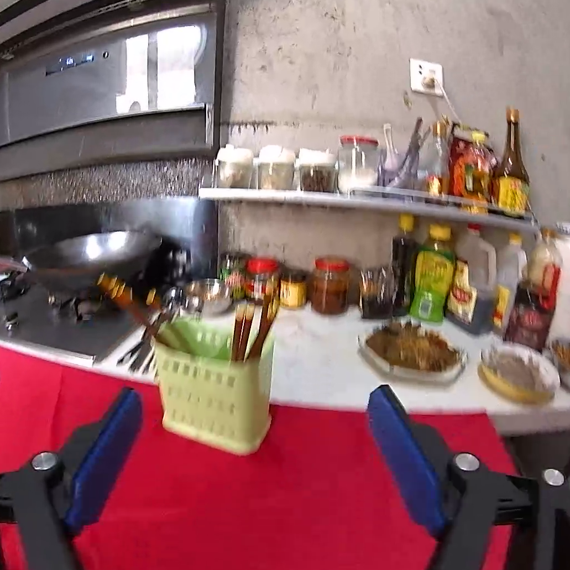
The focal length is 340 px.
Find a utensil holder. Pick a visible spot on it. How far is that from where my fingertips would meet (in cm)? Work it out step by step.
Where the fingertips would meet: pixel (256, 395), depth: about 12.9 cm
Utensil holder: pixel (216, 401), depth: about 39.1 cm
Ahead = object depth - fingertip depth = 39.1 - 12.9 = 26.2 cm
Right of the fingertips: about -4.5 cm
Down from the fingertips: about 8.2 cm
Straight-line distance = sqrt(ahead^2 + right^2 + down^2) = sqrt(26.2^2 + (-4.5)^2 + 8.2^2) = 27.8 cm
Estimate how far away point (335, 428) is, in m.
0.447
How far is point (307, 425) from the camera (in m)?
0.454
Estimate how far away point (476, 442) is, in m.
0.386
